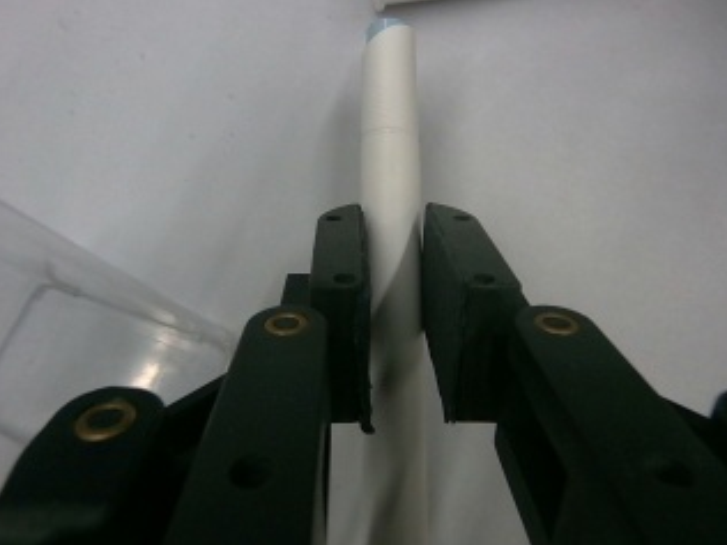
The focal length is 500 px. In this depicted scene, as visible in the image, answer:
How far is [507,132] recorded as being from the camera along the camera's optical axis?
13.8cm

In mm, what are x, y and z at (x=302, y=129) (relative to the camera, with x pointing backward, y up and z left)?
(-141, 40, 17)

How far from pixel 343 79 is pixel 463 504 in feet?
0.38

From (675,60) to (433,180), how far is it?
0.259ft

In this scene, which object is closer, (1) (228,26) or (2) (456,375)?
(2) (456,375)

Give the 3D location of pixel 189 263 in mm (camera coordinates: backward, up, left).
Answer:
(-132, 2, 46)

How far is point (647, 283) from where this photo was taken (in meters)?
0.13

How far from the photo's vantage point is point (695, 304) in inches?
4.91

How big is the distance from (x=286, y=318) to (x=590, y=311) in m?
0.09

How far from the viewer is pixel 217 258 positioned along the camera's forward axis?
13.2 centimetres

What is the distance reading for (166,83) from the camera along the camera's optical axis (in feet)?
0.48

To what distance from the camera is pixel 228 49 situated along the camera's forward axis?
0.15 metres

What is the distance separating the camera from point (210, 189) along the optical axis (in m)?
0.14

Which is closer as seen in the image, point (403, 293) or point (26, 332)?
point (403, 293)

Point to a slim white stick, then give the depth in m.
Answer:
[394, 123], 0.104 m

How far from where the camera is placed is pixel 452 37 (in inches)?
5.79

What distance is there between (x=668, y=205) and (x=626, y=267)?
0.02 m

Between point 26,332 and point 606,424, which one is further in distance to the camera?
point 26,332
